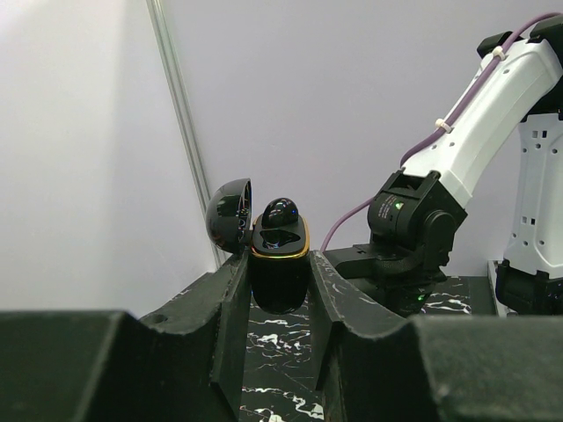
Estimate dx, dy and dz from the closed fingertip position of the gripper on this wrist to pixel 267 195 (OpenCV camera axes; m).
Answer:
(-0.039, -0.070, 0.794)

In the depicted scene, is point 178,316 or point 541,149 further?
point 541,149

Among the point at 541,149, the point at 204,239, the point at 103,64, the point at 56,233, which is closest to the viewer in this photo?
the point at 541,149

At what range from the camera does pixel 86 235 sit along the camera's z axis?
28.02 inches

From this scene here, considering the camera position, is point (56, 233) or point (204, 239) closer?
point (56, 233)

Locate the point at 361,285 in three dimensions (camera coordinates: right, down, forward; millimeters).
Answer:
(74, 66, 321)

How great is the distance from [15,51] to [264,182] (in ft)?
1.89

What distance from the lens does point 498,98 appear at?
32.8 cm

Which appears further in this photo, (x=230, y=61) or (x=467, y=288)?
(x=230, y=61)

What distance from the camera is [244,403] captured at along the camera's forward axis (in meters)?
0.52

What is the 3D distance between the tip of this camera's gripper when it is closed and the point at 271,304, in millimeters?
23

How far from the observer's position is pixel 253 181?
0.95 m

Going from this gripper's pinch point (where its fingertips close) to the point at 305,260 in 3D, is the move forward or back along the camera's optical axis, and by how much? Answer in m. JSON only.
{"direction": "back", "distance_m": 0.022}

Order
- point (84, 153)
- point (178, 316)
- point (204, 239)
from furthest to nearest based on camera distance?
point (204, 239), point (84, 153), point (178, 316)

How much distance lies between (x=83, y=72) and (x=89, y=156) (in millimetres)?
177

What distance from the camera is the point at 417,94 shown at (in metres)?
0.72

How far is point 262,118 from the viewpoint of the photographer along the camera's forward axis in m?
0.88

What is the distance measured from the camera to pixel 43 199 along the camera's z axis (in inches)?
25.15

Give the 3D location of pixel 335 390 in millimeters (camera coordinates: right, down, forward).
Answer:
(11, 35, 68)

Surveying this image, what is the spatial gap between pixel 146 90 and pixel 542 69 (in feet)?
2.70

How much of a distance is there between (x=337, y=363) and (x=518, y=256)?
46.6 cm

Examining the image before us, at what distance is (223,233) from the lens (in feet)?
0.41

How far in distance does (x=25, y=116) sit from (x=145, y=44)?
0.38 meters

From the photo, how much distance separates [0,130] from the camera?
58.2 cm

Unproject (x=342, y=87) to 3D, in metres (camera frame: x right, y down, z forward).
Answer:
(0.136, -0.288, 0.776)

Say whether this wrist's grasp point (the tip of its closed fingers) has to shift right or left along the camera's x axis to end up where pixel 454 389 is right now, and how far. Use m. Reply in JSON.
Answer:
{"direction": "right", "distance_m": 0.017}

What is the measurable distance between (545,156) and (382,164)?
0.42 meters
